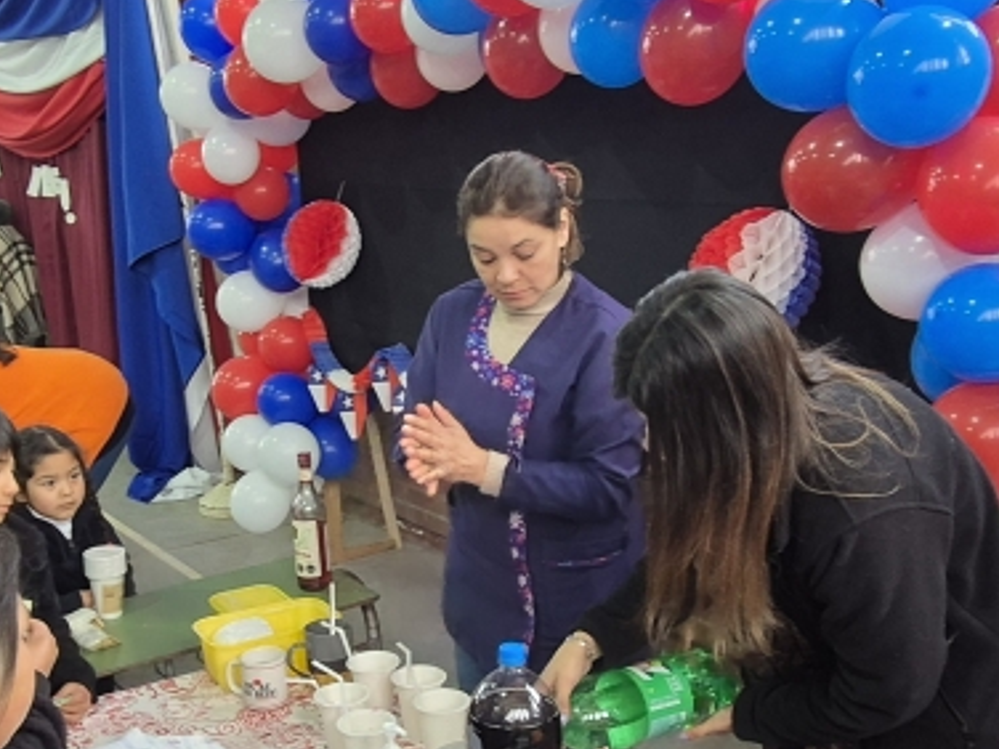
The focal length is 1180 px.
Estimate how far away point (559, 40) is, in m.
2.936
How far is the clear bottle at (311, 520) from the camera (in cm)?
254.1
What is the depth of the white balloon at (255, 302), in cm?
462.9
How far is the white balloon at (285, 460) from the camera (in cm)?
445.3
